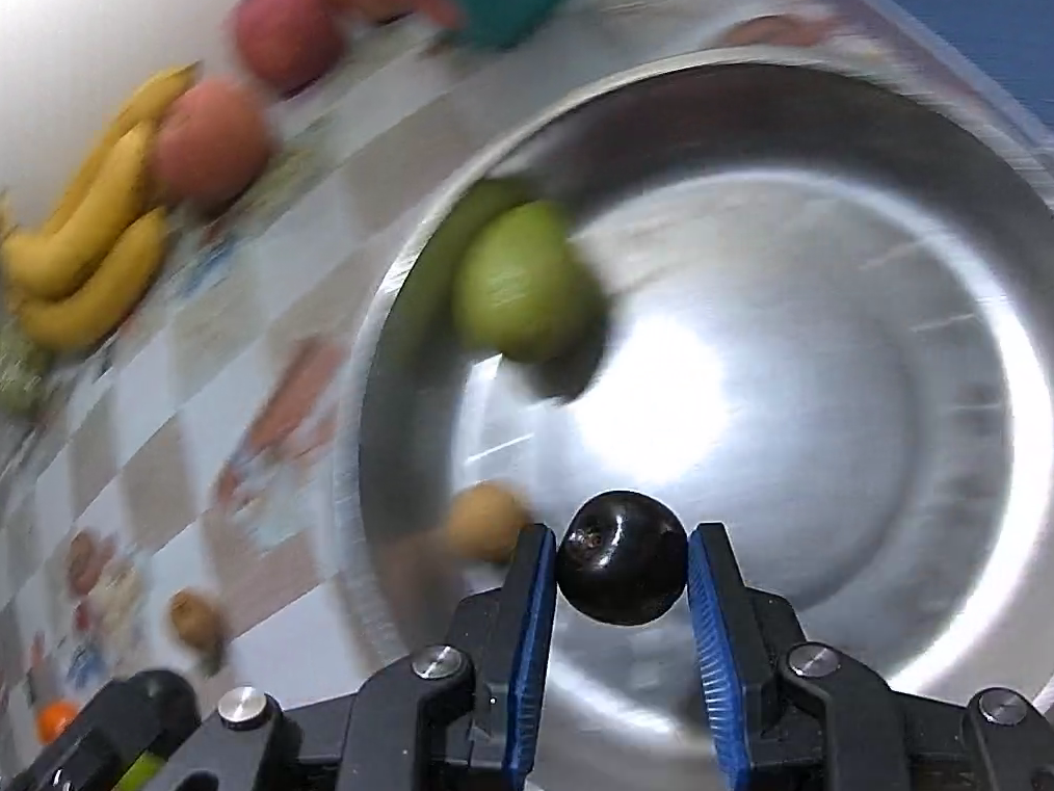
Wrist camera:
[request] Project the centers of the rough tan ball-shaped fruit at (210, 150) and the smooth green fruit at (527, 295) onto the image's horizontal axis. Which end of the resulting interval, left or right, comes from the rough tan ball-shaped fruit at (210, 150)?
[reply] left
[request] Would the camera flash's light be stronger by the time it reached the rough tan ball-shaped fruit at (210, 150) than at the smooth green fruit at (527, 295)?
[reply] no
[request] If I tell someone standing where the camera is to look left of the rough tan ball-shaped fruit at (210, 150) to find the smooth green fruit at (527, 295), is that correct advice?
[reply] no
